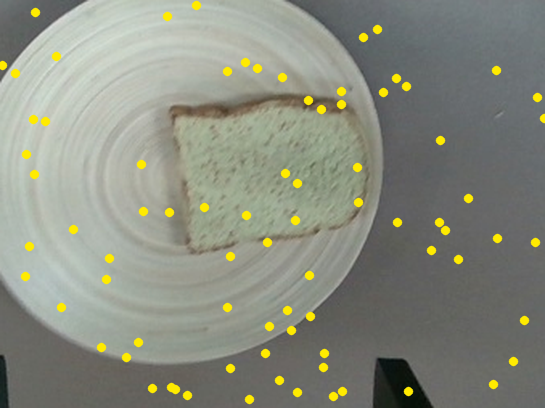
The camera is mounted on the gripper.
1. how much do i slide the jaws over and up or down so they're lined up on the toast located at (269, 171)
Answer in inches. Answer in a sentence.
To face the toast located at (269, 171) head-on, the hand should translate 1.6 inches right and 1.0 inches up.
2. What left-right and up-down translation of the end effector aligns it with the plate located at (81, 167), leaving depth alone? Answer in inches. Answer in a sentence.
Relative to where the gripper currently aims, the plate located at (81, 167) lies 4.0 inches left and 1.1 inches up.
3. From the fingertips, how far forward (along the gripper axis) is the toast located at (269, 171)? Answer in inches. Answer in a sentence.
Counting only the direction the gripper points, the toast located at (269, 171) is ahead of the jaw tips by 12.5 inches.
